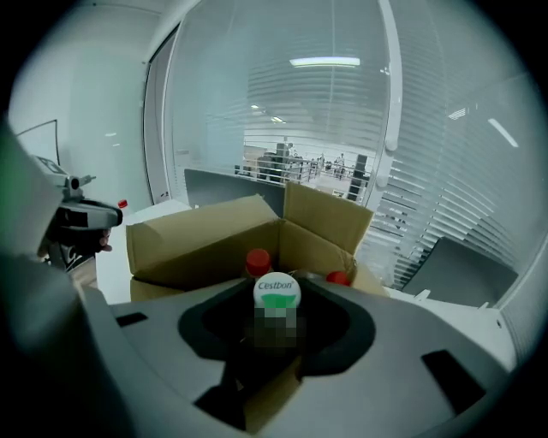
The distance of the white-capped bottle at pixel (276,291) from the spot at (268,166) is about 0.456 m.
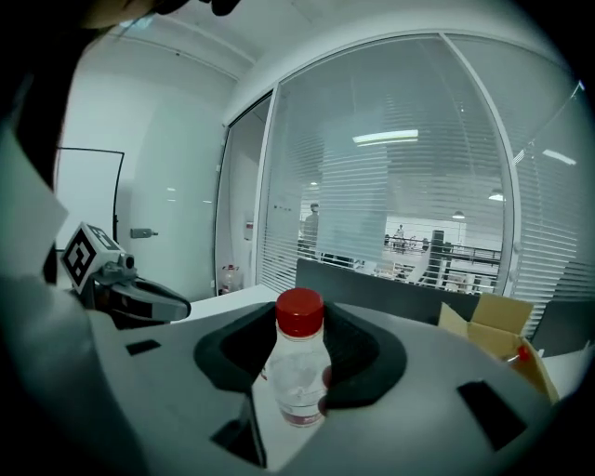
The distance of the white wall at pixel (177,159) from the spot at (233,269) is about 1.527 m.
